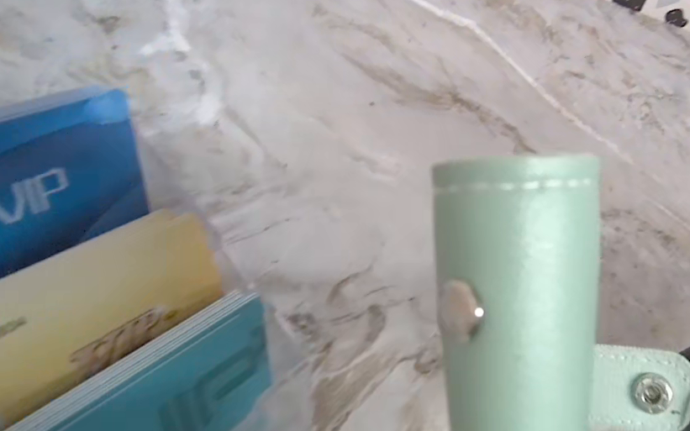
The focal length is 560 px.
The range from the camera to the spot at (x=425, y=344) is 28.8 cm.
The camera sees the spot at (x=86, y=128) at a depth of 21.4 cm.
The depth at the spot at (x=97, y=197) is 22.6 cm.
Seen from the camera, of the spot at (x=531, y=259) and the spot at (x=439, y=3) the further one is the spot at (x=439, y=3).
The depth at the spot at (x=550, y=244) is 5.7 cm.
The picture puts the spot at (x=460, y=193) at a depth of 6.0 cm.
